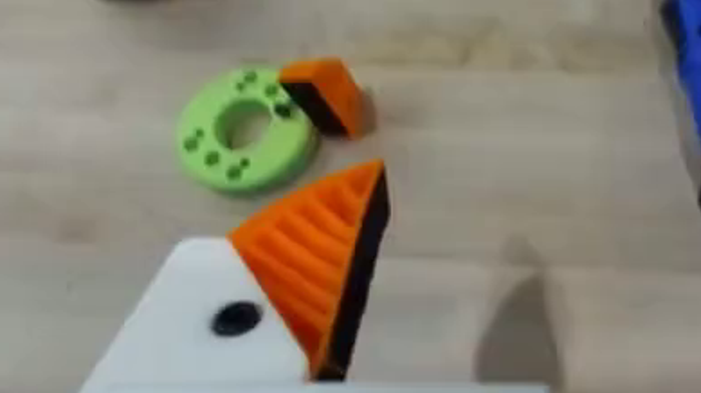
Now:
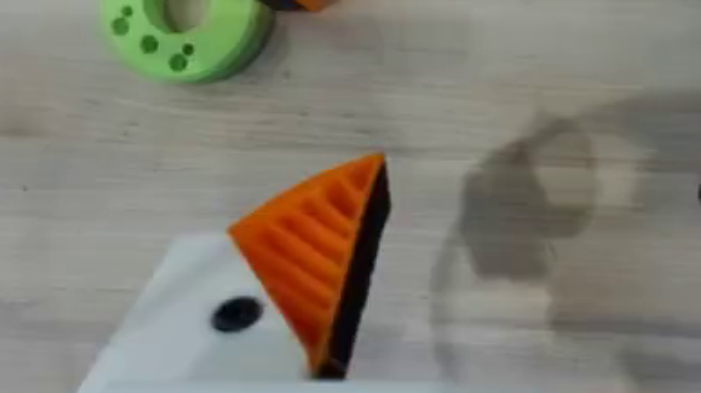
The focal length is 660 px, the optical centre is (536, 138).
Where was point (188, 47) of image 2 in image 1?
[244, 160]
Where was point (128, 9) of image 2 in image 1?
[200, 132]
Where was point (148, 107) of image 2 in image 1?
[199, 217]
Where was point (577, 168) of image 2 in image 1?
[575, 269]
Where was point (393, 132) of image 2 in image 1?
[413, 239]
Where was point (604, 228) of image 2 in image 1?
[602, 326]
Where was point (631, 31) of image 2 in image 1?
[620, 156]
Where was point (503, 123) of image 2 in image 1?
[511, 231]
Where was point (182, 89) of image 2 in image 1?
[232, 201]
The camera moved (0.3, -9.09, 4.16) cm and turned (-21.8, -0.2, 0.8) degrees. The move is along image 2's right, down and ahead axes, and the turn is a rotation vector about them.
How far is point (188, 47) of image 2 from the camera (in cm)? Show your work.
Match in image 1: (244, 160)
Lens distortion: small
With the camera's turn undone = (244, 160) rotated by (21.8, 0.2, -0.8) degrees = (227, -96)
Shift in y = -96 - 47 = -143 px
Pixels from centre = -96 - 138 = -234 px
Depth = (focal length × move down - pixels from centre × move ahead) / shift = (660 × (-9.09) - (-234) × 4.16) / (-143) = (-5999.4 - (-973.44)) / (-143) = -5025.96 / (-143) = 35.1 cm
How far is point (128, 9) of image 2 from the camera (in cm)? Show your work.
Match in image 1: (200, 132)
Lens distortion: small
With the camera's turn undone = (200, 132) rotated by (21.8, 0.2, -0.8) degrees = (175, -127)
Shift in y = -127 - 9 = -136 px
Pixels from centre = -127 - 138 = -265 px
Depth = (focal length × move down - pixels from centre × move ahead) / shift = (660 × (-9.09) - (-265) × 4.16) / (-136) = (-5999.4 - (-1102.4)) / (-136) = -4897 / (-136) = 36.0 cm
